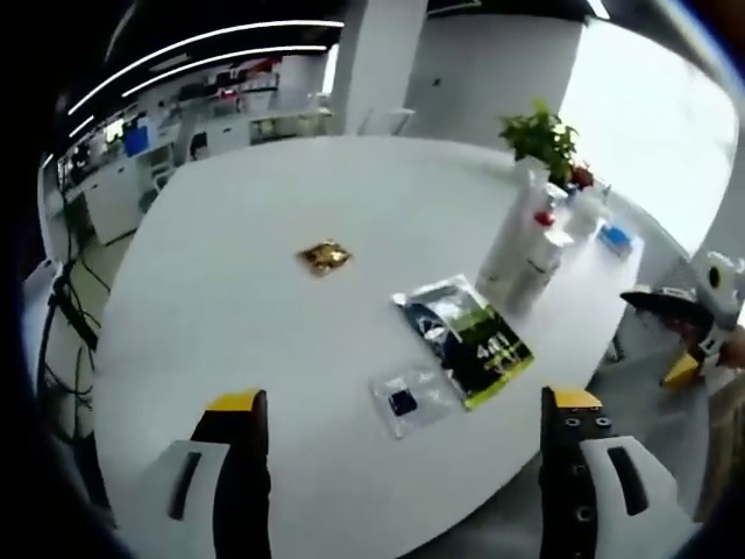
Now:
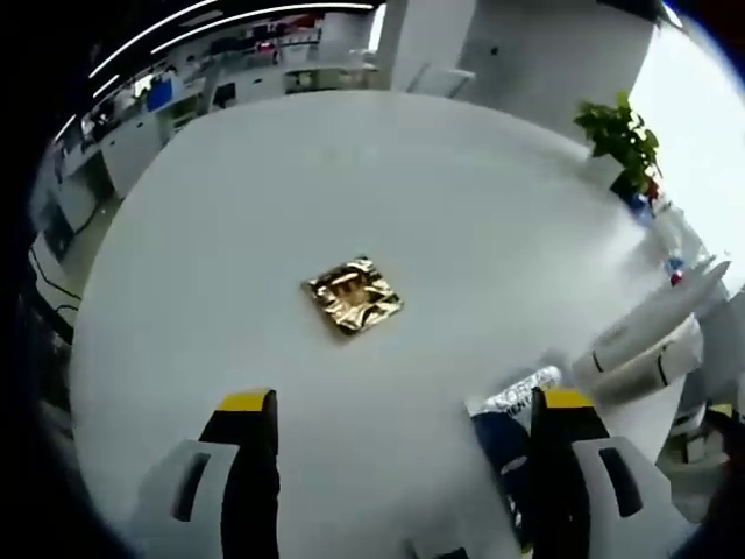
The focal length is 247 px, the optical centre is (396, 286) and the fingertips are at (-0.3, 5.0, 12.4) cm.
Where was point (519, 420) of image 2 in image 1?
[433, 308]
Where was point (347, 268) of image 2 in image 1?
[321, 244]
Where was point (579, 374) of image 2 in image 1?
[480, 284]
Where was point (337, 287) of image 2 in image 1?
[315, 253]
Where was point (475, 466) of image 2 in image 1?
[406, 335]
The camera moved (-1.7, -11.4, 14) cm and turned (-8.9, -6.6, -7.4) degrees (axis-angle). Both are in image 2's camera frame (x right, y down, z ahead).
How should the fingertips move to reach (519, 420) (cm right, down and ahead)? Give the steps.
Match in image 1: (433, 308)
Lens distortion: too large to triangulate
Estimated depth ≈ 15.4 cm
Right of the camera ≈ 9.7 cm
Down from the camera ≈ 10.5 cm
Offset = (right, down, depth) - fingertips = (9.7, 10.5, 15.4) - (-0.3, 5.0, 12.4) = (10.0, 5.5, 3.0) cm
Between the fingers? no
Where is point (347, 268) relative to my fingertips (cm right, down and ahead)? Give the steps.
Match in image 1: (321, 244)
Lens distortion: small
Corrected for the turn = (321, 244) rotated by (8.9, 6.6, 7.4) degrees = (357, 197)
Parallax in y = 197 - 268 = -71 px
Pixels from centre = 197 - 286 = -89 px
Depth = (focal length · move down - pixels from centre · move ahead) / parallax = (247 · (-11.4) - (-89) · 14) / (-71) = (-2815.8 - (-1246)) / (-71) = -1569.8 / (-71) = 22.1 cm
Right of the camera = (x - centre x) · depth / focal length = (347 - 396) · 22.1 / 247 = -4.4 cm
Down from the camera = (y - centre y) · depth / focal length = (268 - 286) · 22.1 / 247 = -1.6 cm
Offset = (right, down, depth) - fingertips = (-4.4, -1.6, 22.1) - (-0.3, 5.0, 12.4) = (-4.1, -6.6, 9.7) cm
Between the fingers? no
